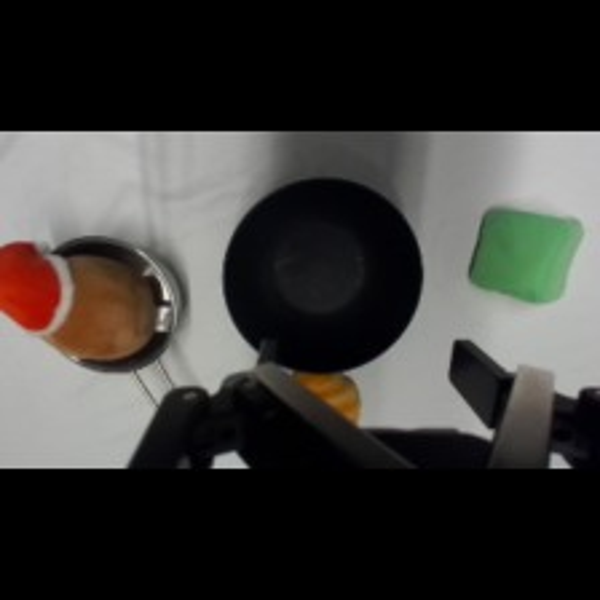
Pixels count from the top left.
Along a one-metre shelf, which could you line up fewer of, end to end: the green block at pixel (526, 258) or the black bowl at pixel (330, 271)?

the black bowl

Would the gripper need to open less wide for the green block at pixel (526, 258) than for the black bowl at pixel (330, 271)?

yes

